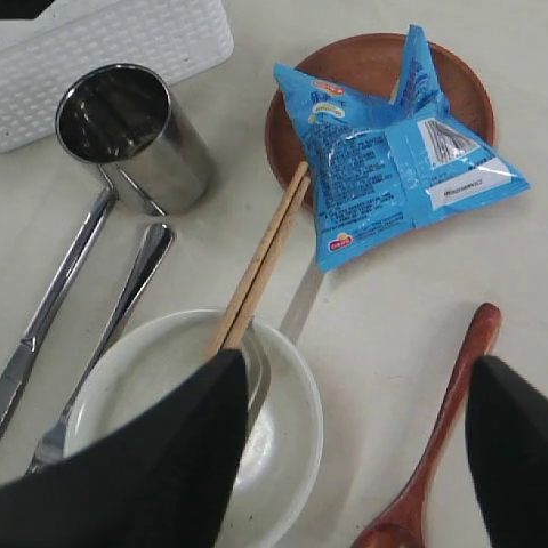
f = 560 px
In the wrist image, what vertical offset does the blue snack packet @ <379, 160> have from the end effector's pointing axis (cm)? A rough figure will do.
1 centimeter up in the tool frame.
What's the camera's distance to the wooden spoon @ <448, 400> (cm)? A rough figure will do.
Around 32 centimeters.
how far left right up down to get on the brown plate @ <459, 93>
I need it in cm. A rough figure will do.
Move 8 centimeters right and 4 centimeters up.
Estimate how far from the lens the brown plate @ <459, 93> is. I need it in cm. A rough figure will do.
Estimated at 38 centimeters.
Report the distance the blue snack packet @ <379, 160> lies ahead of the fingertips along the gripper's heading. I need it in cm. A rough figure will do.
Around 21 centimeters to go.
Is the wooden spoon @ <448, 400> on the gripper's right or left side?
From what I can see, right.
I need to line up with the blue snack packet @ <379, 160>. How far sideways (cm)? A rough figure will do.
Best guess: 2 centimeters right.
